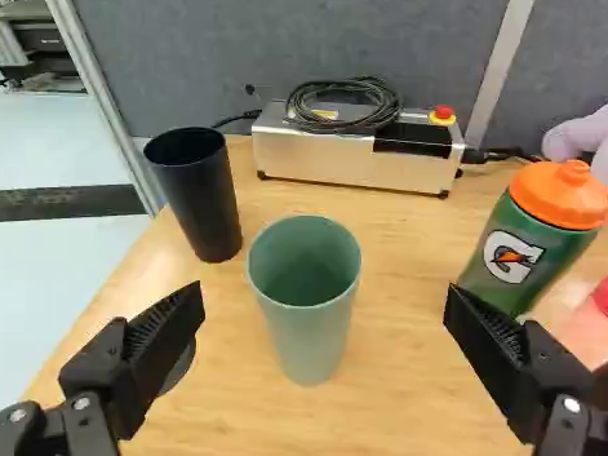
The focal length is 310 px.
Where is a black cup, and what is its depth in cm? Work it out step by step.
Position in the image: (200, 146)
Endpoints: (176, 130), (237, 252)
Size in pixels = √((237 − 176)² + (252 − 130)²) = 136 px
Actual size ≈ 17.6 cm
Depth = focal length × actual size / size in pixels = 310 × 17.6 / 136 = 40.1 cm
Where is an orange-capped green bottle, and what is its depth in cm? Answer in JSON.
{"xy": [550, 213], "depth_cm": 22.7}
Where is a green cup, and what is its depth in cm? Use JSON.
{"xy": [304, 259], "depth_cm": 29.2}
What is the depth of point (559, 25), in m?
0.528
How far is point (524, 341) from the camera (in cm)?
12.4
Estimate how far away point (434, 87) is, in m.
0.630
